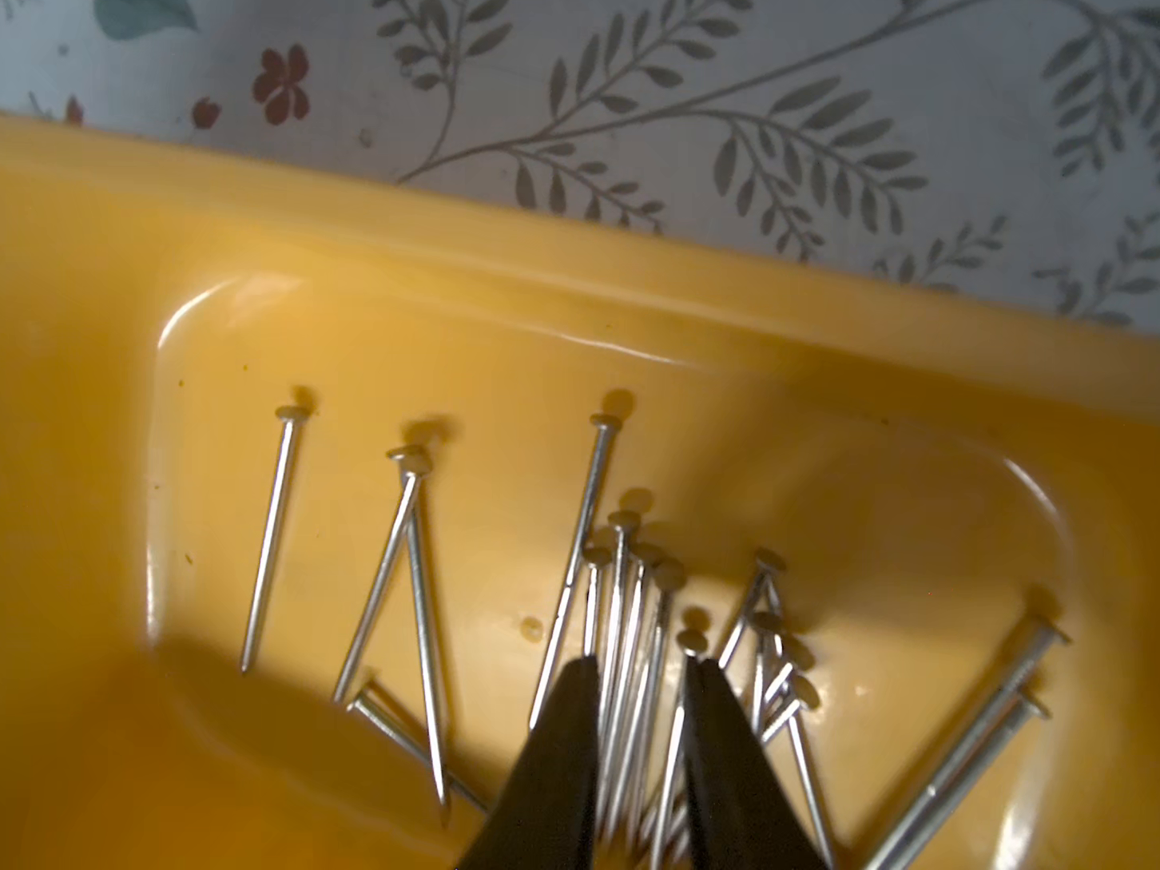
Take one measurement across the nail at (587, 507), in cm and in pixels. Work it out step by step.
Actual size ≈ 6.0 cm
Edges: (552, 676), (607, 414)
Size in the image = √((607 - 552)² + (676 - 414)²) = 268 px
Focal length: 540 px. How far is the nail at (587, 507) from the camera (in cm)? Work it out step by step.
Distance = focal length × actual size / size in the image = 540 × 6.0 / 268 = 12.1 cm
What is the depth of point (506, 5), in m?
0.11
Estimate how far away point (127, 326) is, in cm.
12.5
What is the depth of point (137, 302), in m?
0.12
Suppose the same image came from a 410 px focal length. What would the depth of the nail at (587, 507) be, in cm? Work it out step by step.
Distance = focal length × actual size / size in the image = 410 × 6.0 / 268 = 9.2 cm
